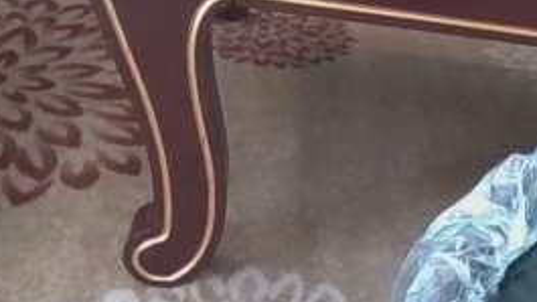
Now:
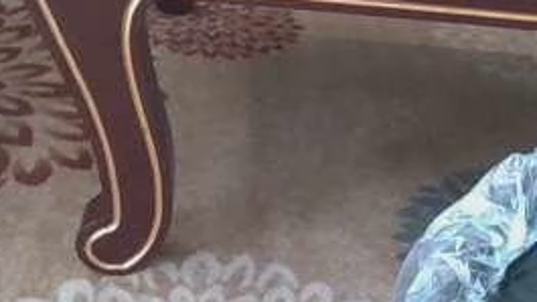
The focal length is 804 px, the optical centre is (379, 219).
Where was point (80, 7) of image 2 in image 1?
[146, 10]
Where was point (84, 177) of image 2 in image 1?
[132, 183]
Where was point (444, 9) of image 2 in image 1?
[523, 31]
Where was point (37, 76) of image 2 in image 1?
[87, 76]
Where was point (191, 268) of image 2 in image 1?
[238, 284]
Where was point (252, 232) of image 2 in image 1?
[301, 249]
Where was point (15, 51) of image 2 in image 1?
[66, 50]
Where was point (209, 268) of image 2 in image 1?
[257, 285]
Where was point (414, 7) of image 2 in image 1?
[492, 27]
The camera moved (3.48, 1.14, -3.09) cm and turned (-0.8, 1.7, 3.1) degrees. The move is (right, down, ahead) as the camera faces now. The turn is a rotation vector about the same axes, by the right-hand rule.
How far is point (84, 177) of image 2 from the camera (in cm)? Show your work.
Same point in image 1: (132, 183)
Lens distortion: small
With the camera's turn undone = (132, 183) rotated by (0.8, -1.7, -3.1) degrees = (104, 186)
Disparity in x = 104 - 84 = 20 px
Pixels from centre = 104 - 379 = -275 px
Depth = (focal length * move right - pixels from centre * move ahead) / disparity = (804 * 3.48 - (-275) * (-3.09)) / 20 = (2797.92 - 849.75) / 20 = 1948.17 / 20 = 97.4 cm
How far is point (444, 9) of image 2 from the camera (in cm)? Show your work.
Same point in image 1: (523, 31)
Lens distortion: small
With the camera's turn undone = (523, 31) rotated by (0.8, -1.7, -3.1) degrees = (488, 13)
Disparity in x = 488 - 444 = 44 px
Pixels from centre = 488 - 379 = 109 px
Depth = (focal length * move right - pixels from centre * move ahead) / disparity = (804 * 3.48 - 109 * (-3.09)) / 44 = (2797.92 - (-336.81)) / 44 = 3134.73 / 44 = 71.2 cm
